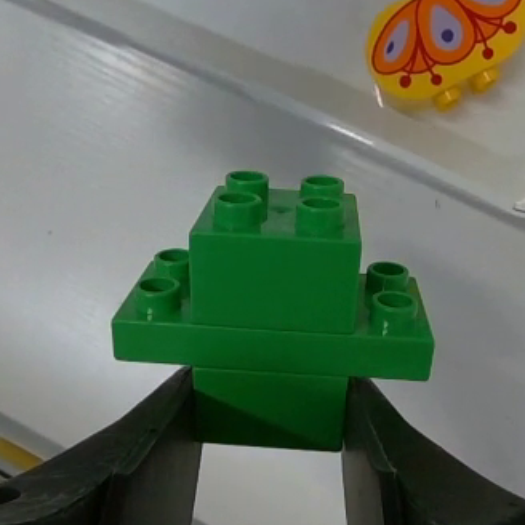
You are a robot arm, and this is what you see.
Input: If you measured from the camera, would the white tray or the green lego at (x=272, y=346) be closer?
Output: The green lego
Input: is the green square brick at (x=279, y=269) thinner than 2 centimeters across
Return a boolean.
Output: False
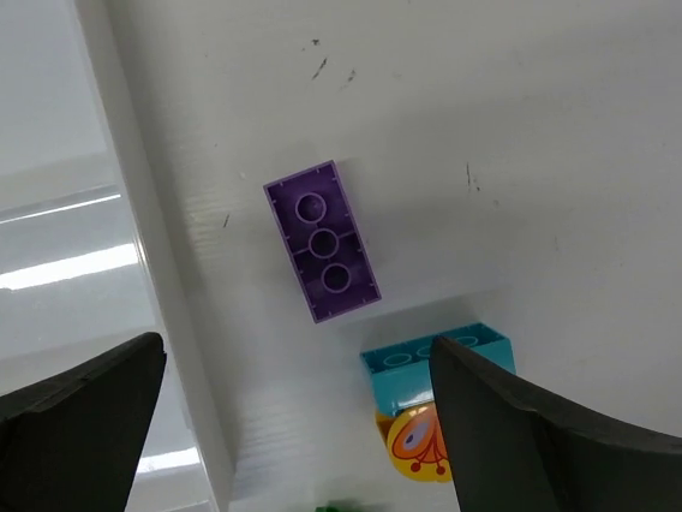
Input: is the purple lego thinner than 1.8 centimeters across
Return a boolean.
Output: False
